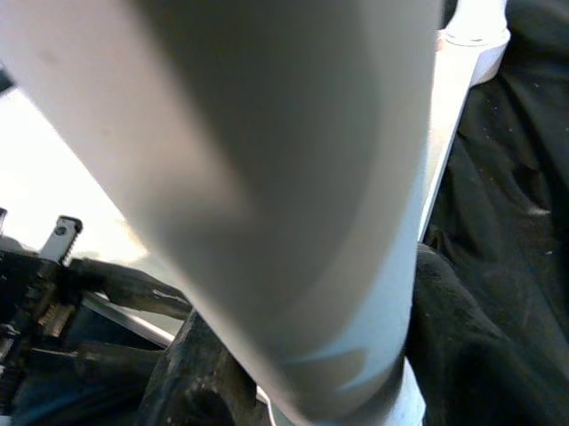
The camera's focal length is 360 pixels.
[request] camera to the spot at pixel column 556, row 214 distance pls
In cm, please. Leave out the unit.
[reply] 25.0
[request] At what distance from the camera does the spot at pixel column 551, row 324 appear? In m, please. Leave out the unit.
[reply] 0.209
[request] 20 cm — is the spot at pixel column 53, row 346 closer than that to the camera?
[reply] yes
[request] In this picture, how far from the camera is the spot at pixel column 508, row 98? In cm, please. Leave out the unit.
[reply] 32.9
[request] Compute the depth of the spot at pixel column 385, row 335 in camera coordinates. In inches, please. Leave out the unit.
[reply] 2.4
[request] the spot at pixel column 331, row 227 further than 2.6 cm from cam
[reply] yes
